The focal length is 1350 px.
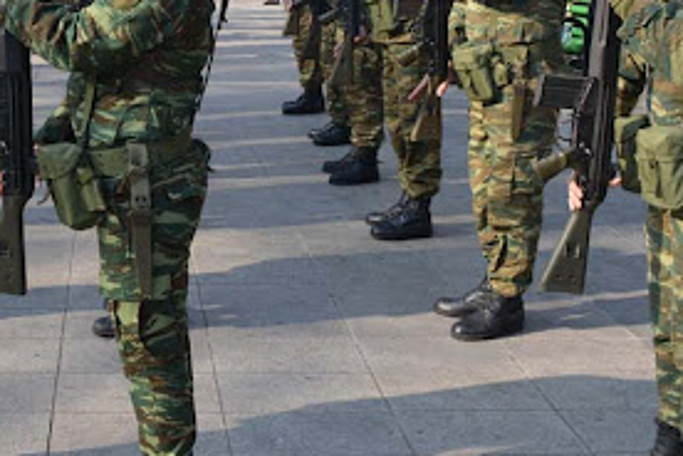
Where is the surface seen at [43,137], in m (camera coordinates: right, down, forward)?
(-0.88, -0.26, 3.90)

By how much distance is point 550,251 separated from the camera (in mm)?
7643

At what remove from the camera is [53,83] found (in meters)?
13.0

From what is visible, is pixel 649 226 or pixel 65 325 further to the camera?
pixel 65 325

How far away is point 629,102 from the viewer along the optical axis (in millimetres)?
5947

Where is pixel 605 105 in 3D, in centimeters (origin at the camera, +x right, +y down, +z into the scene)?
(93, -44, 492)

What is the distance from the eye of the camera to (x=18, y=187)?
14.1 ft

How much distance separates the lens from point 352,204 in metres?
8.59

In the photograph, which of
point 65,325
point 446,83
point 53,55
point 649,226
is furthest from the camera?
point 446,83

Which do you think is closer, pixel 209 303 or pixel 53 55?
pixel 53 55

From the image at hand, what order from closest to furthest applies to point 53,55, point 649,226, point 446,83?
point 53,55 < point 649,226 < point 446,83

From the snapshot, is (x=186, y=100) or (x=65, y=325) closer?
(x=186, y=100)

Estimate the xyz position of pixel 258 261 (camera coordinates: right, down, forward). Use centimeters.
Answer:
(-44, 18, 721)

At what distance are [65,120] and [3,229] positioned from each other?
0.59m

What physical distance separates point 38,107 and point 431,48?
5376 mm

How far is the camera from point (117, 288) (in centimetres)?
380

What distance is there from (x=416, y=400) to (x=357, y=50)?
4049 mm

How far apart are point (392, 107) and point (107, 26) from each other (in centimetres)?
433

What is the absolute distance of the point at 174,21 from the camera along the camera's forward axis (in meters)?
3.56

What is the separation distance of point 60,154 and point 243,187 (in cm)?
524

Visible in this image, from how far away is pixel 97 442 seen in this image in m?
4.74

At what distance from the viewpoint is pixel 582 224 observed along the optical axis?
5.03 meters

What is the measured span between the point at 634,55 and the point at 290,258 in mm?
3299
